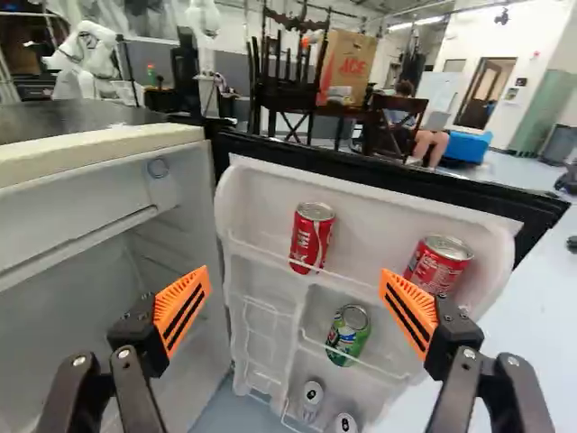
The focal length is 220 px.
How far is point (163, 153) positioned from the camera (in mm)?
297

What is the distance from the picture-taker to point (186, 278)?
0.160 m

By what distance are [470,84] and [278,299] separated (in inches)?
330.26

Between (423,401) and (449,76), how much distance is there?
796.0 centimetres

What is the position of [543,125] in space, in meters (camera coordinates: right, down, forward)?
(6.195, -2.518, 5.201)

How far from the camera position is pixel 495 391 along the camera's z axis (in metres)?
0.099

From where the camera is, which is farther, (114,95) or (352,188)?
(114,95)

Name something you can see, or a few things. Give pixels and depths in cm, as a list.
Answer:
- red can (311, 236): 29.5 cm
- green can (349, 335): 36.4 cm

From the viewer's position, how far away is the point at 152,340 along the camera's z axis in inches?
4.33

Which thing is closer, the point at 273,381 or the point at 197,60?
the point at 273,381

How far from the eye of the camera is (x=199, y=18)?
1426 millimetres

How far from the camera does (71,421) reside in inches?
2.92

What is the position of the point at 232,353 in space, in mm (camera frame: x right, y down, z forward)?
(-166, 323, 543)

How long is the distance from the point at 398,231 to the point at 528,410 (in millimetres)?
241

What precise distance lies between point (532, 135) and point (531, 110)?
0.690 metres

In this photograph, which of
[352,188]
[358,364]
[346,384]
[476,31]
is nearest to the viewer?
[352,188]

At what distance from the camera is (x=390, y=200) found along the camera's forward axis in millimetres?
284

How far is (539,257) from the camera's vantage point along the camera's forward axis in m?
1.638
